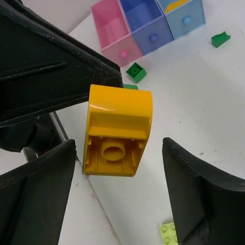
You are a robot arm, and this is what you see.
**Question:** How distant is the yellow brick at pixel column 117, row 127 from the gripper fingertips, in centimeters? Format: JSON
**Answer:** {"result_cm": 4.2}

